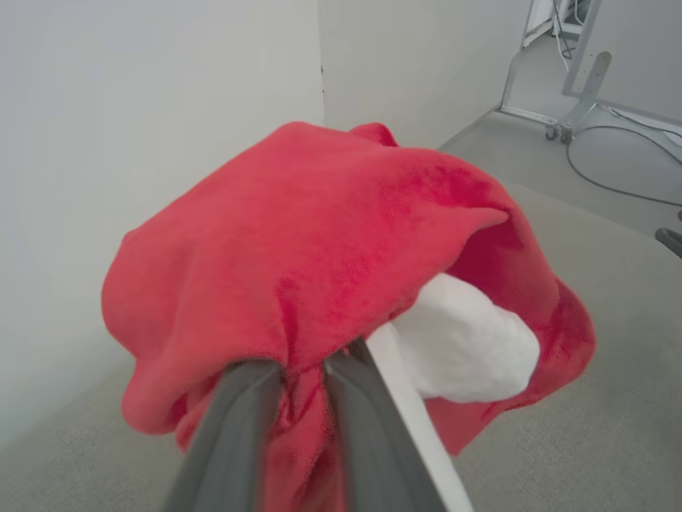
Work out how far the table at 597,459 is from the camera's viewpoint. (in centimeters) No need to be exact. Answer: The depth is 34 cm.
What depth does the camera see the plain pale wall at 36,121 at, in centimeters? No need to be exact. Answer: 34 cm.
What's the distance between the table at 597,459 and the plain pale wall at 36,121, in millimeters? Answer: Somewhere around 584 mm.
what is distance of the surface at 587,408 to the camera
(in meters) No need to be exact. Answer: It's roughly 0.37 m from the lens.
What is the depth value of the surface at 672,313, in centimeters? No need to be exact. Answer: 44 cm from the camera.
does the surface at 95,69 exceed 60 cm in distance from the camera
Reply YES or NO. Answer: NO
